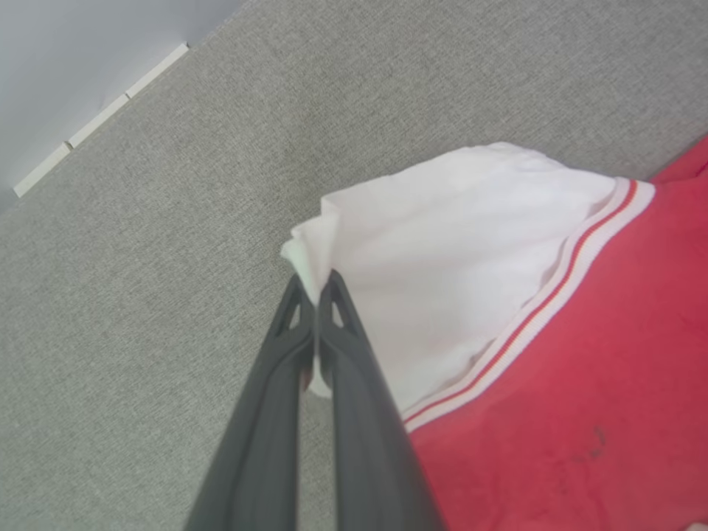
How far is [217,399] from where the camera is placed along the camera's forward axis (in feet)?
0.572

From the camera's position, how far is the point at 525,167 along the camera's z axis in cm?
16.3

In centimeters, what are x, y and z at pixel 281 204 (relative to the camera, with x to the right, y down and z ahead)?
(-3.6, -3.0, 17.6)

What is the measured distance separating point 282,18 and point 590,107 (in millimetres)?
162

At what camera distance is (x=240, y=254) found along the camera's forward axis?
17.6 centimetres

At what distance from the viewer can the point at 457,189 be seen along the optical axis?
16.4 centimetres

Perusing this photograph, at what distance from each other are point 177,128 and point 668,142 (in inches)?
9.57

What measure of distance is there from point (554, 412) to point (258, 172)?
0.589ft

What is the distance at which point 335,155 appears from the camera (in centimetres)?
17.6

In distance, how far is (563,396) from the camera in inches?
6.61

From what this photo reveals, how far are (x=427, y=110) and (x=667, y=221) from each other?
0.396ft

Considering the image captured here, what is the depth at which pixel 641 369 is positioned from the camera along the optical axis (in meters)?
0.168

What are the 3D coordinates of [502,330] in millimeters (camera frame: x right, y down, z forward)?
(66, 28, 164)

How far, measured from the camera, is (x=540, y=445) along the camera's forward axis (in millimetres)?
168

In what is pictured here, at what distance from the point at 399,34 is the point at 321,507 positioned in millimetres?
236

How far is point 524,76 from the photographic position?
6.80 inches

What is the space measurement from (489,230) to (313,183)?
0.279 ft

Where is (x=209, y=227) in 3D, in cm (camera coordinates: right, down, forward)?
(-7.3, -1.9, 17.8)
